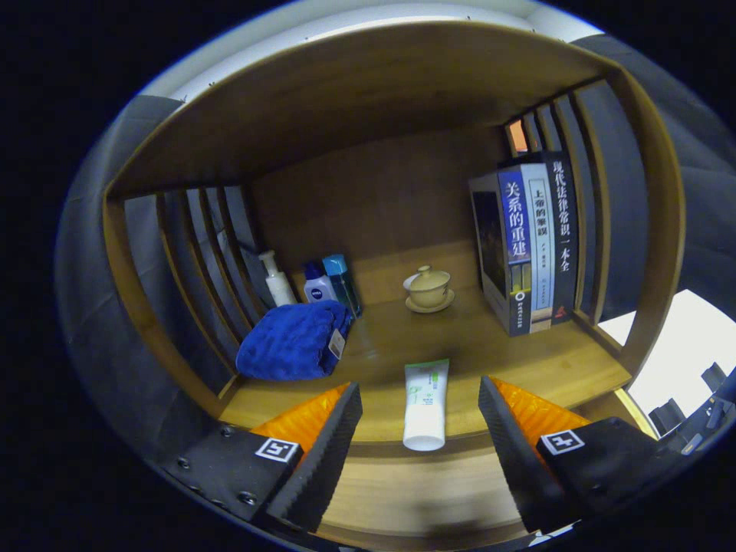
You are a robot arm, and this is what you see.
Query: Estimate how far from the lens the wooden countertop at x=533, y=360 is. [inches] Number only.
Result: 10.6
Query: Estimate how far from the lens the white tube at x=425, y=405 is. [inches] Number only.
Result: 9.2
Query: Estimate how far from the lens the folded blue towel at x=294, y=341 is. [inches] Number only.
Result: 15.4
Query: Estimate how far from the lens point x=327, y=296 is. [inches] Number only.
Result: 21.1
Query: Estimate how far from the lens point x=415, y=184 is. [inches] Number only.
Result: 20.0
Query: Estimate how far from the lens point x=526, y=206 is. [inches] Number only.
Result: 10.5
